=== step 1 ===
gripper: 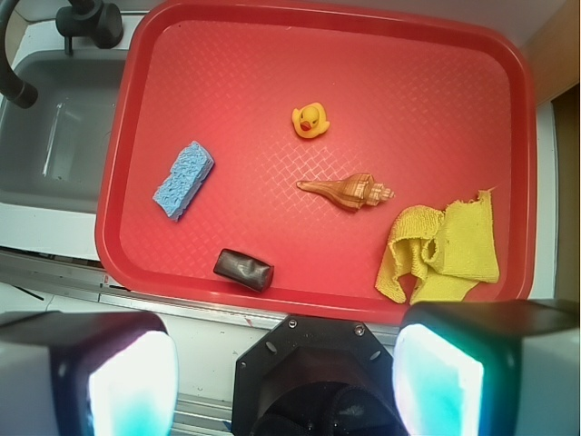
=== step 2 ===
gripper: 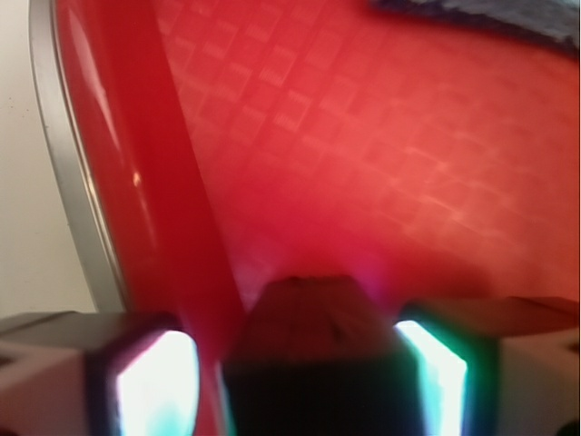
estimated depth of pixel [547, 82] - 0.07 m
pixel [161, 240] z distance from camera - 0.07 m
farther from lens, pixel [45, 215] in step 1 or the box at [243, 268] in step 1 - pixel [45, 215] in step 1
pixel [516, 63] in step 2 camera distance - 0.07 m
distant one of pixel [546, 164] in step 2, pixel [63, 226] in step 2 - pixel [63, 226] in step 2
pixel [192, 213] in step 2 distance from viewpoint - 0.07 m
